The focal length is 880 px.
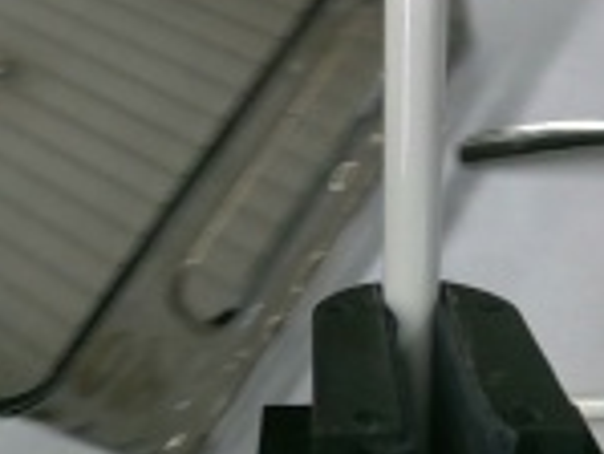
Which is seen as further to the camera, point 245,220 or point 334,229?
point 334,229

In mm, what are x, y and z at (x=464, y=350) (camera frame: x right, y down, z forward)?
(16, 13, 88)

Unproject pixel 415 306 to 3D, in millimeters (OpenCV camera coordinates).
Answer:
(13, 9, 100)

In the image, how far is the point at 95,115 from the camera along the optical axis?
0.271m

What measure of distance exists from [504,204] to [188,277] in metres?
0.092

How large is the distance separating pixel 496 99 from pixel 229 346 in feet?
0.330

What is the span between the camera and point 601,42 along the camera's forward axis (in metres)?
0.239

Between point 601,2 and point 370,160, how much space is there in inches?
3.24

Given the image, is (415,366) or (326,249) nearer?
(415,366)

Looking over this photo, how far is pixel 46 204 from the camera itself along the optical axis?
0.857 feet

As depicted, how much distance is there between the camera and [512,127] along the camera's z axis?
0.235 metres

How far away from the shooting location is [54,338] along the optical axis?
241mm

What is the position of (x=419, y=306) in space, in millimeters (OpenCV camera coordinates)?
(14, 9, 100)

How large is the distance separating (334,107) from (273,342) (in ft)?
0.209

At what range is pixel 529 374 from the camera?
0.270 feet

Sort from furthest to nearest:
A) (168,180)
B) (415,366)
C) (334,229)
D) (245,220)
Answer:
(168,180) → (334,229) → (245,220) → (415,366)

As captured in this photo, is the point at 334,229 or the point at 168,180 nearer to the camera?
the point at 334,229

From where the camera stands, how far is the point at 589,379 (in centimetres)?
20.2

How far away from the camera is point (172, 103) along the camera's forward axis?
10.45 inches

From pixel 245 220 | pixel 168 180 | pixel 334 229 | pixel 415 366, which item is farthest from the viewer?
pixel 168 180

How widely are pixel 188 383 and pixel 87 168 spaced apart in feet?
0.307

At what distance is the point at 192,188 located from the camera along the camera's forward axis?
16.1 centimetres

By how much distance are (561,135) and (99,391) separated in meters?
0.134
